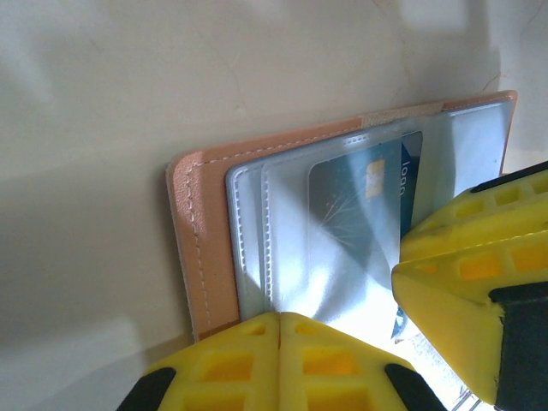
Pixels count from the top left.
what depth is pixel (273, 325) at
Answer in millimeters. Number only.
82
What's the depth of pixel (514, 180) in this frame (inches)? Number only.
4.6
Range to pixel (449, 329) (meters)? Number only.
0.092
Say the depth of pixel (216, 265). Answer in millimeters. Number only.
79
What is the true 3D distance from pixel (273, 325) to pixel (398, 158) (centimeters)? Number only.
6.4
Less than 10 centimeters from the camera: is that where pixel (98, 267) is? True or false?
True.
